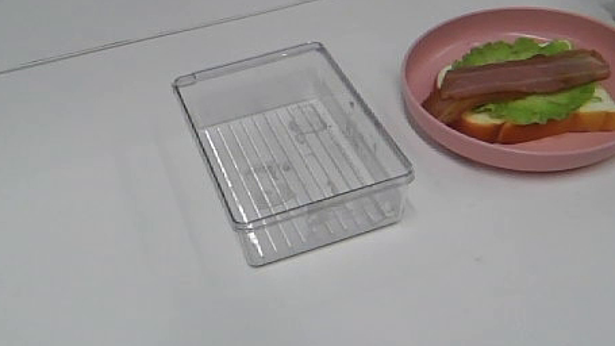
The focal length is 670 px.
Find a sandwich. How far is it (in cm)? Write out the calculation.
Position in the image: (527, 88)
Endpoints: (423, 102), (604, 79)
Size in pixels = sqrt((604 - 423)**2 + (102 - 79)**2) = 182 px
Actual size ~ 14.6 cm
Distance from the camera = focal length * actual size / size in pixels = 670 * 14.6 / 182 = 53.7 cm
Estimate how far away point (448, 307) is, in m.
0.444
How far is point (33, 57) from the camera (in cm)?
67.1
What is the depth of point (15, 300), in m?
0.466
